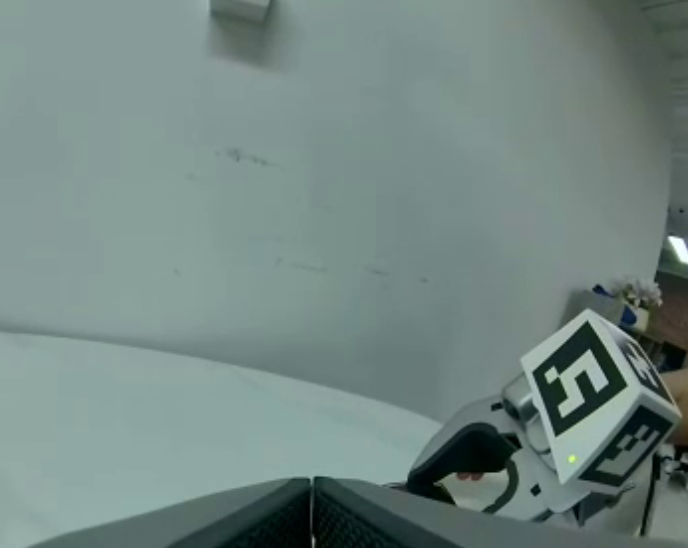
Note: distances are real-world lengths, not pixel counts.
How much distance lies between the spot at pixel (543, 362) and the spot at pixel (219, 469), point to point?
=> 27.5 centimeters
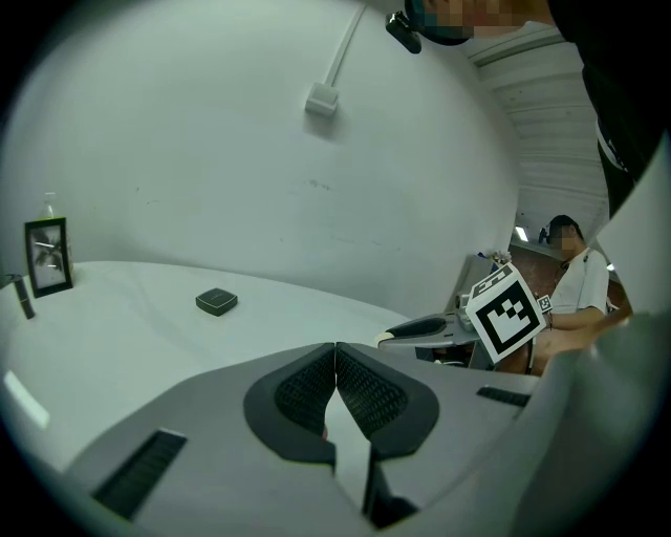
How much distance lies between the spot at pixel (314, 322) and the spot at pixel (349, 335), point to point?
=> 8.2 centimeters
